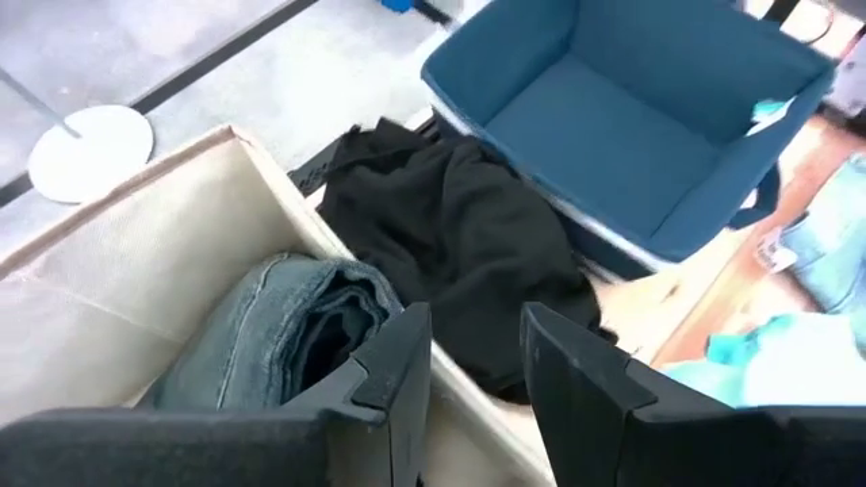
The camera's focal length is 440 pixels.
Is the separation between the dark green garment at (271, 337) and the tool tip below 5 centimetres? Return a boolean.
false
How far must the jaws travel forward to reach the level of the beige box at (122, 257), in centimeters? Leave out the unit.
15.1
In order to align with the beige box at (122, 257), should the arm translate left or right?
left
